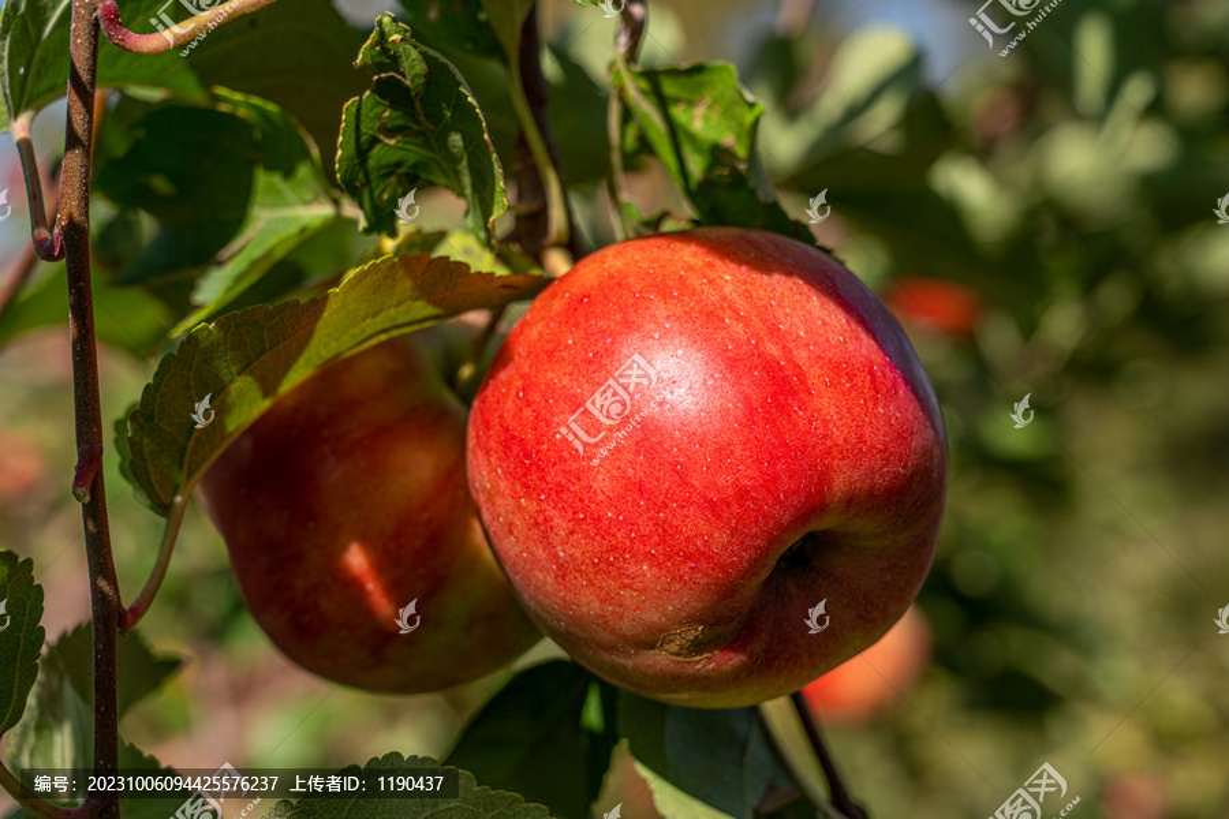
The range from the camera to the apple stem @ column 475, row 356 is 23.9cm.
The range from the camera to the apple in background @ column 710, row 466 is 18.0cm.
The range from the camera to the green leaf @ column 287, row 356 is 19.4cm.
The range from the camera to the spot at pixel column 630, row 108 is 22.8cm.
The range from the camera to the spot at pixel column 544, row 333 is 19.6cm.
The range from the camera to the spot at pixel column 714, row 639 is 19.0cm.
